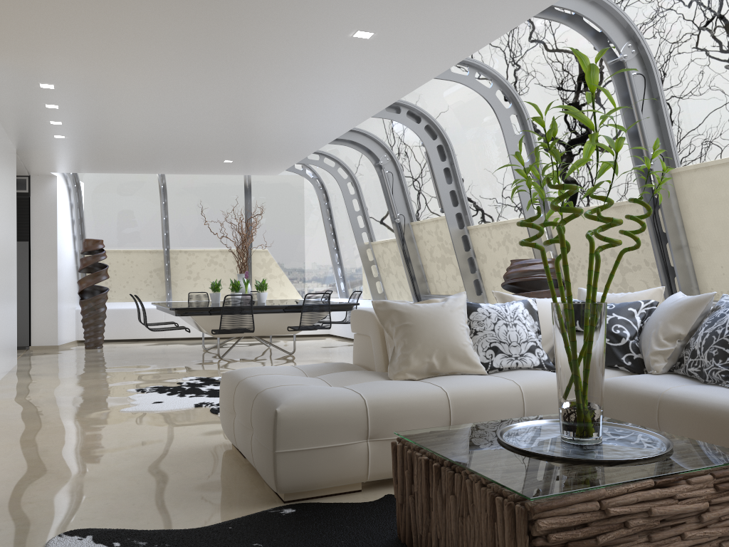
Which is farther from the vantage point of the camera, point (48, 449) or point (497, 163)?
point (497, 163)

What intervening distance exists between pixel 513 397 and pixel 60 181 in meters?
9.82

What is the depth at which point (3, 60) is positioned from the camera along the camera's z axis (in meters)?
5.20

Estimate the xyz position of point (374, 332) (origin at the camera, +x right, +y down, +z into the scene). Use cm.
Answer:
(6, 38, 407)

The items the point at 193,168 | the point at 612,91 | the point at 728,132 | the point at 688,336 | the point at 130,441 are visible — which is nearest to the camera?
the point at 688,336

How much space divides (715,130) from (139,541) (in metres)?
4.72

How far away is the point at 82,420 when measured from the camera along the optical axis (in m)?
4.85

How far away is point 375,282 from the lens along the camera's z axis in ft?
36.0

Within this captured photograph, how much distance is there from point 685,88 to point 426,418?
139 inches

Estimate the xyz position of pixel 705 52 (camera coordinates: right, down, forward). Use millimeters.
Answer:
(2521, -1633, 4663)

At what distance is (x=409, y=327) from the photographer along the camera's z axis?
3698 millimetres

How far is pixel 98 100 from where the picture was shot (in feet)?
20.8

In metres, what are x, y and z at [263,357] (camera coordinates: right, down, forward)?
(-1.43, 1.19, 8.95)

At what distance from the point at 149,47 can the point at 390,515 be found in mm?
4018

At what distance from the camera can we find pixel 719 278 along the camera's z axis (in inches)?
199

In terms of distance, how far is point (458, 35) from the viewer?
4.80 meters

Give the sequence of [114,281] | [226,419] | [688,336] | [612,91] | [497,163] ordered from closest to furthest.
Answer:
[688,336] < [226,419] < [612,91] < [497,163] < [114,281]

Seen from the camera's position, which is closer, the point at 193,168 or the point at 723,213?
the point at 723,213

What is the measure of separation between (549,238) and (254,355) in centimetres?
459

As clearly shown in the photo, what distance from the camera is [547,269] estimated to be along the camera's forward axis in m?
2.42

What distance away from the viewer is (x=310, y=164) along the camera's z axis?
454 inches

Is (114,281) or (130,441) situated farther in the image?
(114,281)

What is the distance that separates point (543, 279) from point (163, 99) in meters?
4.10
